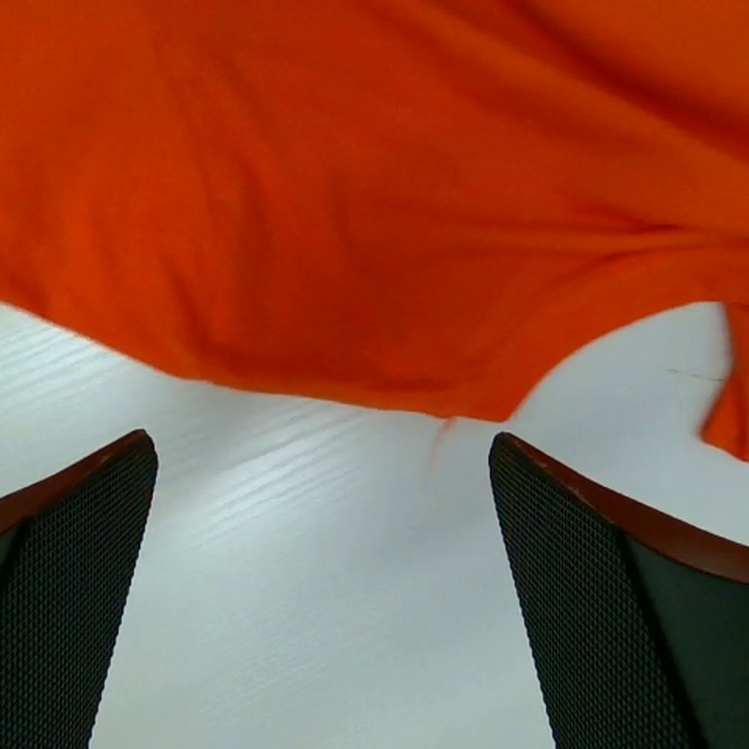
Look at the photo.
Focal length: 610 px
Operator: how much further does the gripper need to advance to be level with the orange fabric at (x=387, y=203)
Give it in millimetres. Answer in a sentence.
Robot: The orange fabric at (x=387, y=203) lies ahead of the gripper tips, along the gripper axis, by 134 mm.
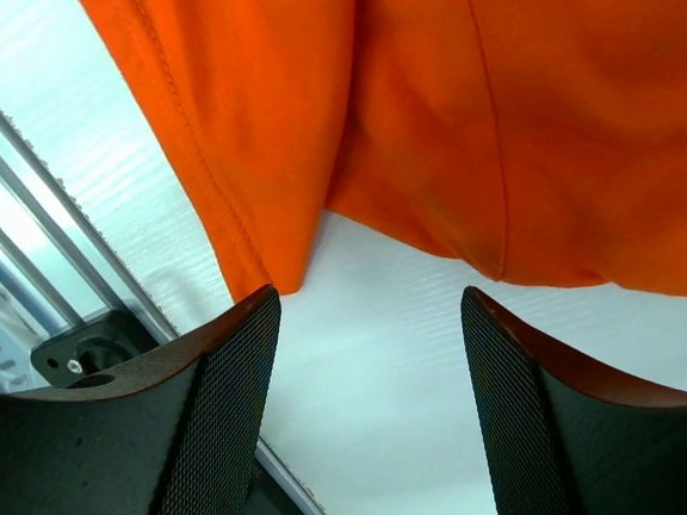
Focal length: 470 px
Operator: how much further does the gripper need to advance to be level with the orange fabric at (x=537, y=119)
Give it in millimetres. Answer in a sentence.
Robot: The orange fabric at (x=537, y=119) lies ahead of the gripper tips, along the gripper axis, by 32 mm.
